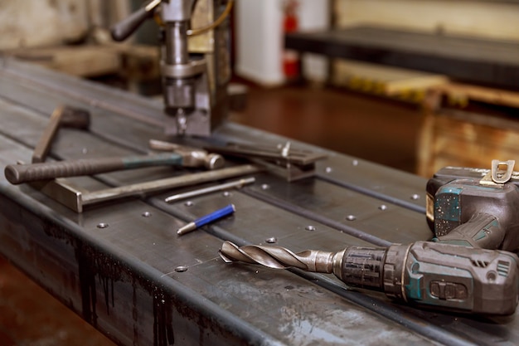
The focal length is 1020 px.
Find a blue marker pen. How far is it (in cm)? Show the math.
Location: (206, 219)
Edge pixels: (177, 233), (234, 207)
Apparent span = √((234 − 177)² + (233 − 207)²) = 63 px
True span ≈ 8.0 cm
Distance from the camera = focal length × true span / apparent span = 1020 × 8.0 / 63 = 129.5 cm
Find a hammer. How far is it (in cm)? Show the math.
Location: (110, 165)
Edge pixels: (4, 173), (221, 157)
Apparent span = √((221 − 4)² + (173 − 157)²) = 218 px
True span ≈ 29.9 cm
Distance from the camera = focal length × true span / apparent span = 1020 × 29.9 / 218 = 139.9 cm
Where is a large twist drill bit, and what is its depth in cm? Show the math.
Location: (278, 257)
Edge pixels: (220, 250), (332, 262)
Apparent span = √((332 − 220)² + (262 − 250)²) = 113 px
True span ≈ 12.7 cm
Distance from the camera = focal length × true span / apparent span = 1020 × 12.7 / 113 = 114.6 cm
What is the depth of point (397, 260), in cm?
107.4
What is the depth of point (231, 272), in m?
1.160
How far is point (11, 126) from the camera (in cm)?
168.5
